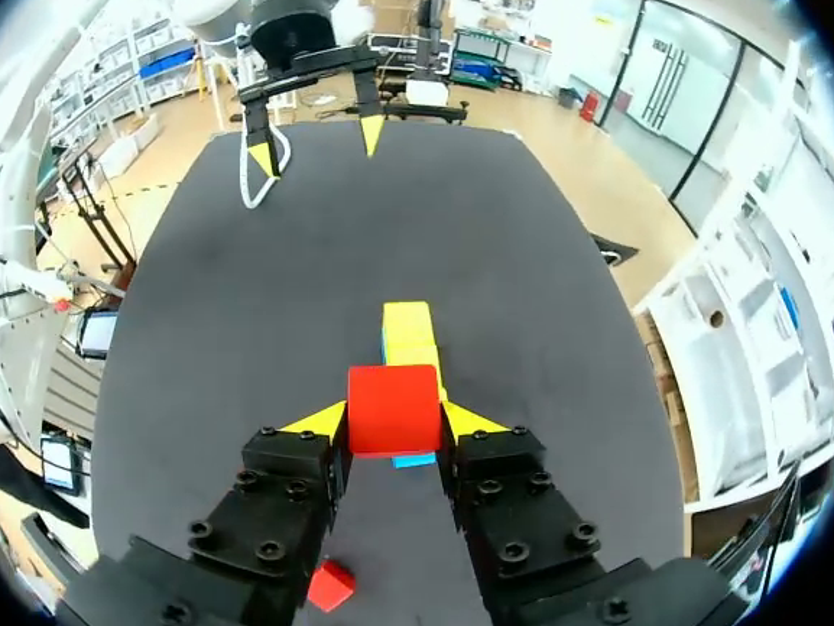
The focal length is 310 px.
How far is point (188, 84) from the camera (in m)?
2.57
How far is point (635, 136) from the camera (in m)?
3.05
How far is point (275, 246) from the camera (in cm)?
34.0
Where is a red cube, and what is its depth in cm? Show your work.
Pixel: (393, 406)
Endpoints: (347, 411), (440, 411)
Apparent size = 440 - 347 = 93 px
Actual size: about 3.1 cm
Depth = focal length * actual size / apparent size = 310 * 3.1 / 93 = 10.3 cm
